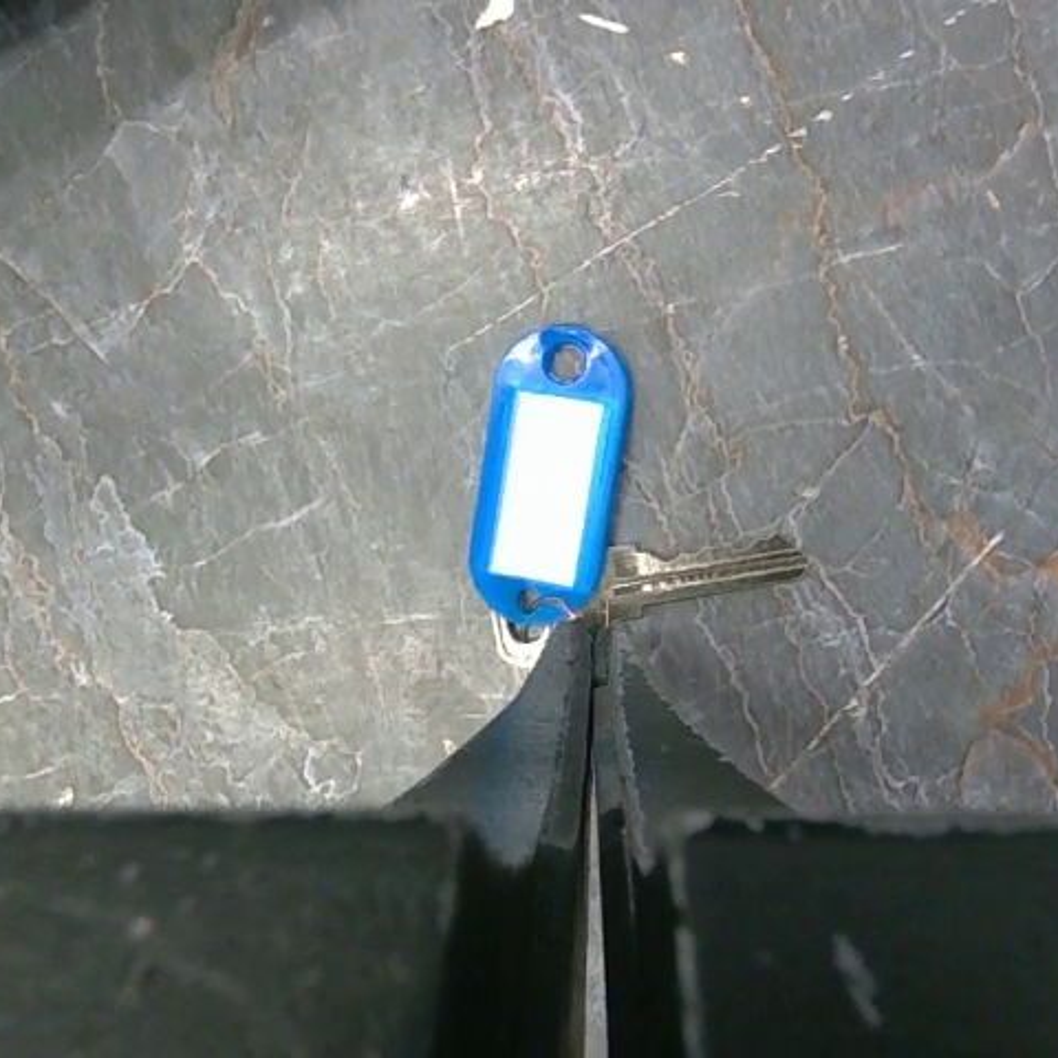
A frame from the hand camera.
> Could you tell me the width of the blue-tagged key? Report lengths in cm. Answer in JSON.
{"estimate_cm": 2.2}
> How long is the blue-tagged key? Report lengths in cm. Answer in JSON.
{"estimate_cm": 4.9}
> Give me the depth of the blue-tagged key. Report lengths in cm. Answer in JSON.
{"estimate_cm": 15.3}
